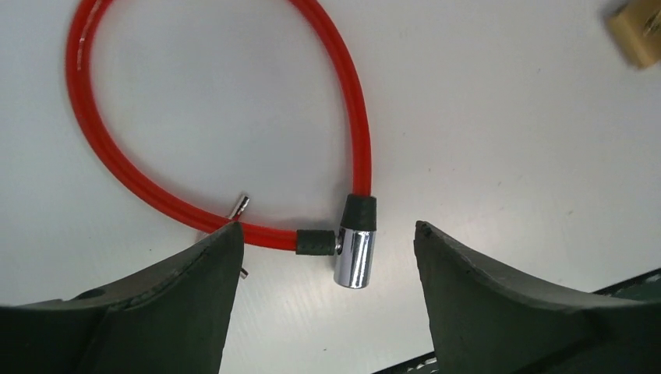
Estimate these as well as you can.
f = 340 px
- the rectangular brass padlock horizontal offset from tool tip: 211 mm right
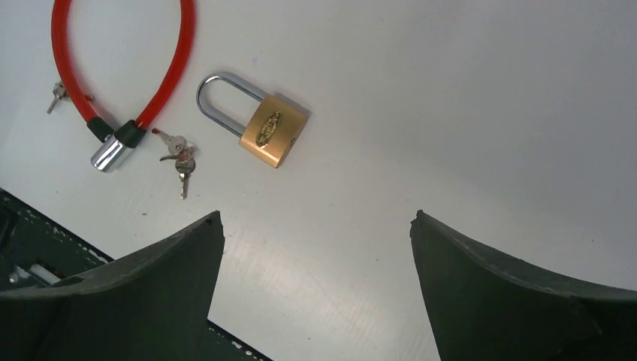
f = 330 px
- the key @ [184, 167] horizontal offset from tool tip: 140 mm left
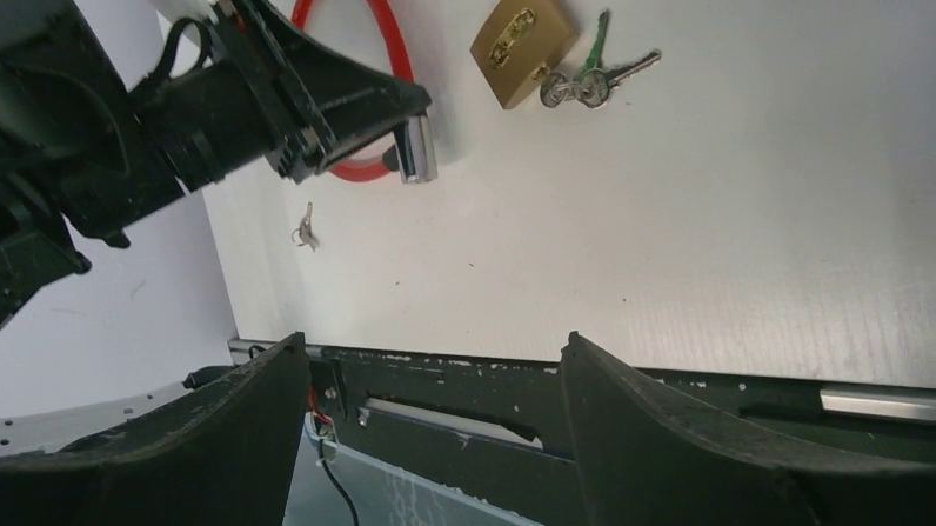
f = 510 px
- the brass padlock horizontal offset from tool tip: 47 mm right
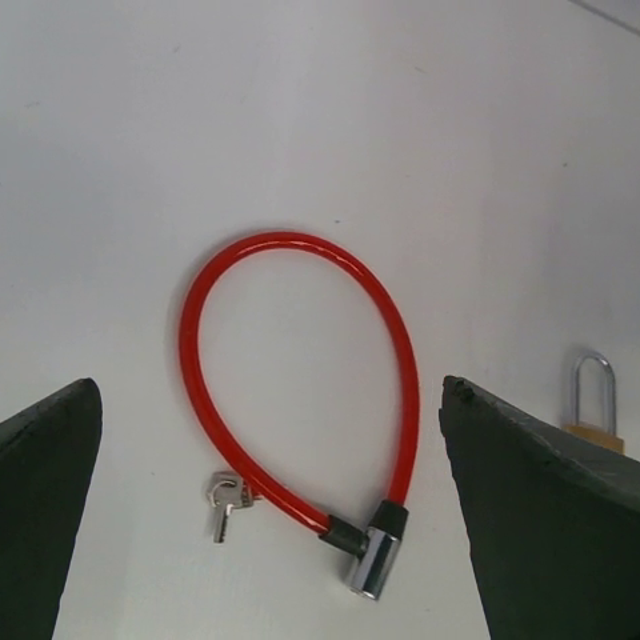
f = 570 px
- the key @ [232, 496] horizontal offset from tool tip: 25 mm left
